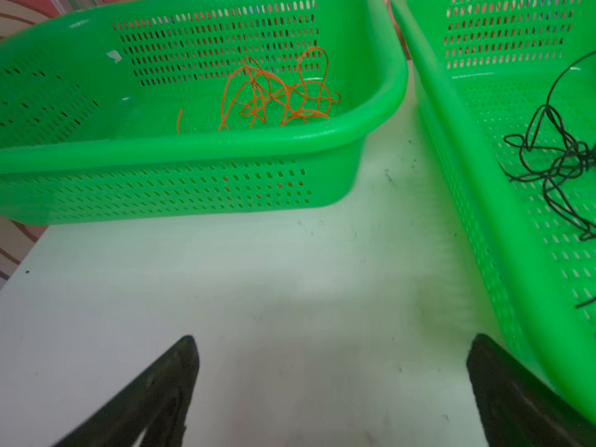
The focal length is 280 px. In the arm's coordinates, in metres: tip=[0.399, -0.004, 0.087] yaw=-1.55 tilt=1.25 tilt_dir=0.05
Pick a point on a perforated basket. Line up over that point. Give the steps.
Perforated basket: at (73, 150)
Going straight down, the gripper lands at: (340, 401)
Error right in the image ≈ -0.131 m
Error up in the image ≈ 0.088 m
Image right, in the arm's axes = (cos(yaw), sin(yaw)) = (cos(-1.55), sin(-1.55)) = (0.021, -1.000)
Image up, in the arm's axes = (-sin(yaw), cos(yaw)) = (1.000, 0.021)
Move = error right · image right + error up · image up = -0.131 · (0.021, -1.000) + 0.088 · (1.000, 0.021) = (0.085, 0.133) m
New position = tip + move = (0.399, -0.004) + (0.085, 0.133) = (0.484, 0.129) m
Length of the move = √(0.085² + 0.133²) = 0.158 m
Lined up before the move (within 0.02 m)? 0.158 ≥ 0.02, so no
